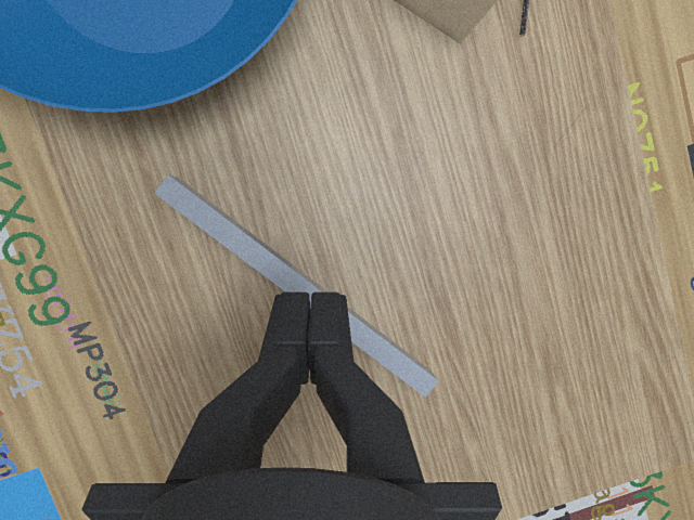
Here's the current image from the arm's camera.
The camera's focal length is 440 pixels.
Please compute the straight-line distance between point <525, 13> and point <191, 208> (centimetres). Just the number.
20
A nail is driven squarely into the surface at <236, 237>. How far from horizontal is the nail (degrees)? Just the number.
89
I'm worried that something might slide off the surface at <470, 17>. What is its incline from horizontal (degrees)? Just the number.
90
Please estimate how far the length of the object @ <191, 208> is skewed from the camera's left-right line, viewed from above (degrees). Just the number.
38
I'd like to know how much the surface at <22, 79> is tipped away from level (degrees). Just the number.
57
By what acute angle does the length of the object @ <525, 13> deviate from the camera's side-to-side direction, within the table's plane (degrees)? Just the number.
85
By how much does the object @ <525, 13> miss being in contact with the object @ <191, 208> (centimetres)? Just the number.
17
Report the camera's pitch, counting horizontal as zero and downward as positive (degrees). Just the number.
83
